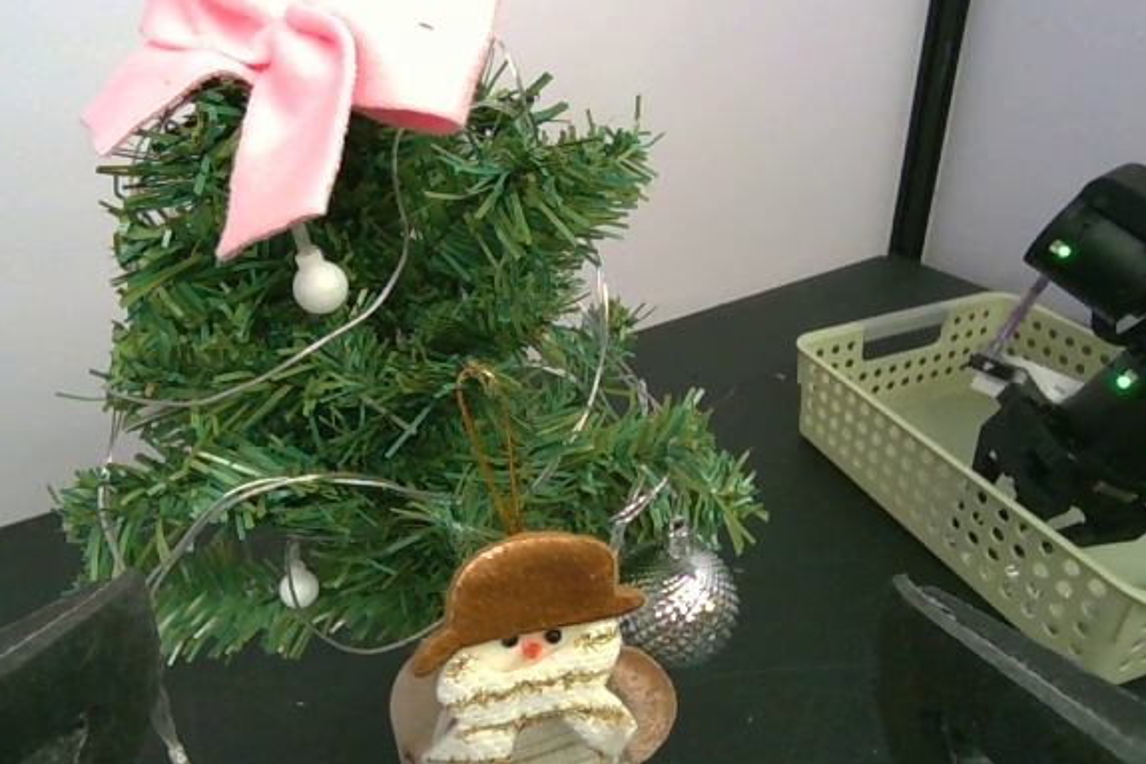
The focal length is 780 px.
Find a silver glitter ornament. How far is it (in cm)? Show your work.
Position in the image: (684, 621)
Edge pixels: (630, 552), (719, 651)
Size in pixels = sqrt((719 - 630)**2 + (651 - 552)**2) = 133 px
Real size ~ 4.6 cm
Depth = focal length * real size / size in pixels = 780 * 4.6 / 133 = 27.0 cm
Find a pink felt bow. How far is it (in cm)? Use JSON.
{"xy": [393, 50], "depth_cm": 18.0}
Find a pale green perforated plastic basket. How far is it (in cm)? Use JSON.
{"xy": [897, 419], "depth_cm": 51.0}
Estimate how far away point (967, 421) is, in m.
0.626
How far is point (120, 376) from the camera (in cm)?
20.8
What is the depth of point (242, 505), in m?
0.218
